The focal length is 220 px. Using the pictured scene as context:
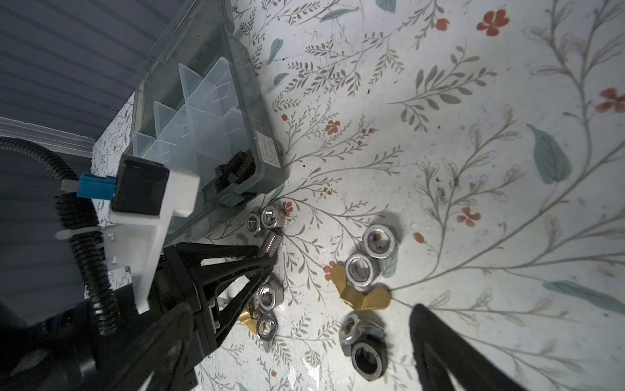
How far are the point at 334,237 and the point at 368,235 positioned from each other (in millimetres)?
37

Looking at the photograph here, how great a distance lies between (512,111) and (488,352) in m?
0.14

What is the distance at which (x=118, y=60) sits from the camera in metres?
0.50

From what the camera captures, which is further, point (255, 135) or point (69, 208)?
point (255, 135)

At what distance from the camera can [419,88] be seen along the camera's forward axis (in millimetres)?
171

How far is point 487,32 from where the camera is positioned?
15.0 cm

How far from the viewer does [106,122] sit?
67.6cm

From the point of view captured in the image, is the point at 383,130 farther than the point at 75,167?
No

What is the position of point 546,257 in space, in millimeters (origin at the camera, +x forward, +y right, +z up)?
(124, 139, -36)

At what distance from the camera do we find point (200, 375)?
0.921 ft

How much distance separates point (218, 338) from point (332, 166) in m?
0.17

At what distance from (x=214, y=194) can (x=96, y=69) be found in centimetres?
49.6

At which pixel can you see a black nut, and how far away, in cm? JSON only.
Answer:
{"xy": [367, 360], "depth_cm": 16.0}

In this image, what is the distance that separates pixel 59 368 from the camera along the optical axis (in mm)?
124

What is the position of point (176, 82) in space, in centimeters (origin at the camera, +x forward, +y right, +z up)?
(30.7, -17.4, 14.1)

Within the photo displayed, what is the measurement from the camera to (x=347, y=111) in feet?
0.67

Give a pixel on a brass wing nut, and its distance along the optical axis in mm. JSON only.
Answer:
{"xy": [361, 295], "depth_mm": 167}

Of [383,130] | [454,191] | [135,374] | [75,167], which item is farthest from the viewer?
[75,167]

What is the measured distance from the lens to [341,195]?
19.8 cm
